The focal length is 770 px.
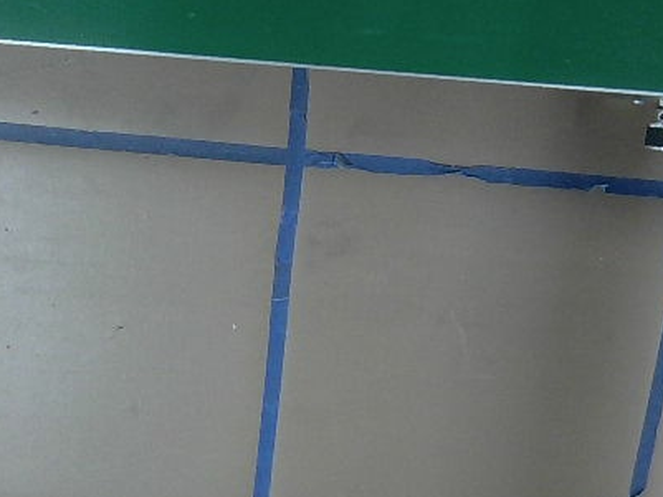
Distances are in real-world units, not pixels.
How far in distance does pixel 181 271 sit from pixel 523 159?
0.688 ft

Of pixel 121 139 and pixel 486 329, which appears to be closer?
pixel 121 139

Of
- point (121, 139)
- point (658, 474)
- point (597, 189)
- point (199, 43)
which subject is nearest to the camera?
point (199, 43)

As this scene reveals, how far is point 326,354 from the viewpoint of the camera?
46.7cm

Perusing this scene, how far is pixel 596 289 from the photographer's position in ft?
1.55

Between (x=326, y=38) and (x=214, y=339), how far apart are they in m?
0.20

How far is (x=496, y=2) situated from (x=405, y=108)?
0.304 ft

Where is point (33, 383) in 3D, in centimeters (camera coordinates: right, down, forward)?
(-17.9, 8.2, 45.5)

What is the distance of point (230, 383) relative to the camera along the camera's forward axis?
1.528 ft

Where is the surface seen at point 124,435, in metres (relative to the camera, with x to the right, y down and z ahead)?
(-0.127, 0.115, 0.467)

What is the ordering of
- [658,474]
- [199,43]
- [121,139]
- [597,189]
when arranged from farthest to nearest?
[658,474] → [597,189] → [121,139] → [199,43]

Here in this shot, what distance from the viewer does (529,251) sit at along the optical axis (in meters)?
0.46

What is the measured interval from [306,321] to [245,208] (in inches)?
3.04

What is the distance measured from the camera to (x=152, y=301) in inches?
17.75

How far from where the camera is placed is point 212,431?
0.47 m

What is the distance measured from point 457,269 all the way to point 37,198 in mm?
248

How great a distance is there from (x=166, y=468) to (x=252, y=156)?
7.93 inches

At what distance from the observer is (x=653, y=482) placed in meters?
0.50

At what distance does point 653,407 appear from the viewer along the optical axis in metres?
0.49

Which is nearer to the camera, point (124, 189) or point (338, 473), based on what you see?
point (124, 189)

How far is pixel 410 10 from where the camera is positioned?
357mm

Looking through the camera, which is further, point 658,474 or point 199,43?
point 658,474

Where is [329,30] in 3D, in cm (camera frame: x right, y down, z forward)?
(-0.1, -10.1, 35.5)
